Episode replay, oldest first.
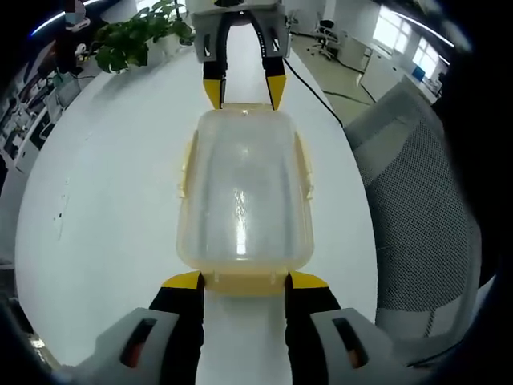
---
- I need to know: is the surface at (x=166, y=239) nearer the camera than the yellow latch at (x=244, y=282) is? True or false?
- False
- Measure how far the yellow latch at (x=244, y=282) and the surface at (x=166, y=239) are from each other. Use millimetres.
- Approx. 128 mm
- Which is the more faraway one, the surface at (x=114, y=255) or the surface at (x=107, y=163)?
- The surface at (x=107, y=163)
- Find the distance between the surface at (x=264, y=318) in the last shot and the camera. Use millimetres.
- Approx. 150 mm
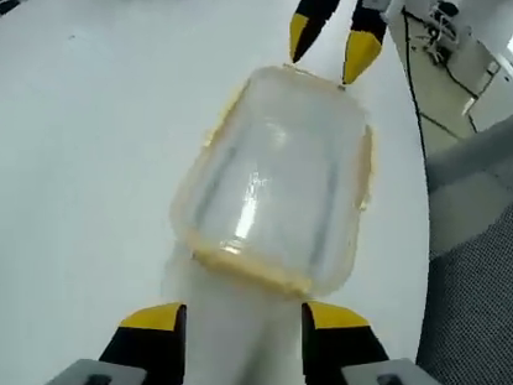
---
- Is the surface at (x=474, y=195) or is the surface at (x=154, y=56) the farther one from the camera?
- The surface at (x=154, y=56)
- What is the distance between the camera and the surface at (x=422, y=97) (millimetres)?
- Approx. 2008 mm
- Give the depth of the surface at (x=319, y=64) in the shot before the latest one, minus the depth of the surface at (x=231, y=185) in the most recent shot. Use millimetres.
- 1953 mm
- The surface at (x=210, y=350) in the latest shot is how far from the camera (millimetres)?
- Approx. 159 mm
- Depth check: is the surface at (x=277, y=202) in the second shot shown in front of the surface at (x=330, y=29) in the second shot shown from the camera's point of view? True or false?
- True
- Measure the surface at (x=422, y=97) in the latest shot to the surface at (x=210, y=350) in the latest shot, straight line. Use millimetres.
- Approx. 2646 mm
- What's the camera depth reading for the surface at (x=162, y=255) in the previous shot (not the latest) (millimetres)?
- Approx. 177 mm
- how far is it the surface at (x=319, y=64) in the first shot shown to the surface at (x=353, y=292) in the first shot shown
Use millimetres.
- Approx. 3318 mm
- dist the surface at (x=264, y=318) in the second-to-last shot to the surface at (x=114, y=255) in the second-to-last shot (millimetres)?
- Approx. 214 mm
